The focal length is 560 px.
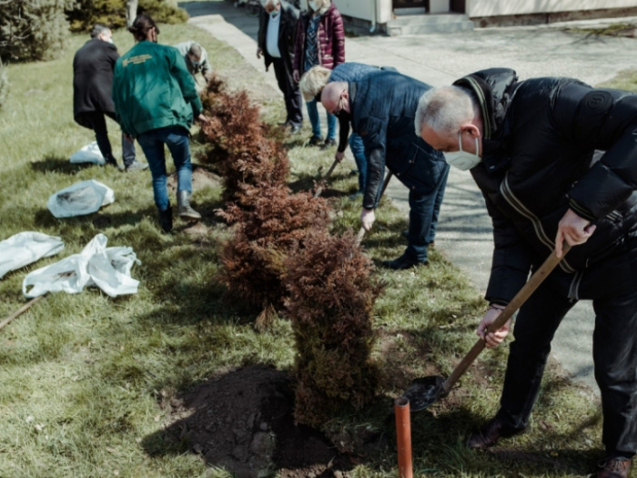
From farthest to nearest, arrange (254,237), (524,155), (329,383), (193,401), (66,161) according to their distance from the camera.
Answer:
(66,161) > (254,237) > (193,401) > (329,383) > (524,155)

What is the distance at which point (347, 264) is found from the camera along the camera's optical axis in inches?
115

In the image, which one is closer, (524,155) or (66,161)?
(524,155)

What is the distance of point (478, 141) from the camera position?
7.24ft

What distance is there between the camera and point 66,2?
61.1 ft

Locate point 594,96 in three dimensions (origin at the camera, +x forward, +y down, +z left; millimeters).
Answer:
(2017, -527, -1025)

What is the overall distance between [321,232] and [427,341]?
1.17 m

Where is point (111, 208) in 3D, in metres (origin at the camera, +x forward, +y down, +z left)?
(6.44, -0.35, 2.35)

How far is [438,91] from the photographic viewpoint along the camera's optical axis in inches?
88.2

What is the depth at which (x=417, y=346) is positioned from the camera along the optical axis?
3763mm

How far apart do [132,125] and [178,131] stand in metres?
0.42

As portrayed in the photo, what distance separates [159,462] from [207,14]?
92.9 ft

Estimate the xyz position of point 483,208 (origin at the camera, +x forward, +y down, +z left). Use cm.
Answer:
(583, -32, -176)

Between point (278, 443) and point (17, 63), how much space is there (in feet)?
63.0

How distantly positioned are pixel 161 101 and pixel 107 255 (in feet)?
4.82

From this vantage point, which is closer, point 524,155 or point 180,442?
point 524,155

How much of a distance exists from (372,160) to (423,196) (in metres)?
0.60

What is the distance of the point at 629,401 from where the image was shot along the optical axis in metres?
2.45

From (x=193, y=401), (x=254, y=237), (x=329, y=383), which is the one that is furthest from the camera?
(x=254, y=237)

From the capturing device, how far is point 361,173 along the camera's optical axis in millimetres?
5833

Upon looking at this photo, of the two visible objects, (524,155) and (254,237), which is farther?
(254,237)

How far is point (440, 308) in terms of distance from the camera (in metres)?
4.13

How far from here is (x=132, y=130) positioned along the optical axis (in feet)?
17.5
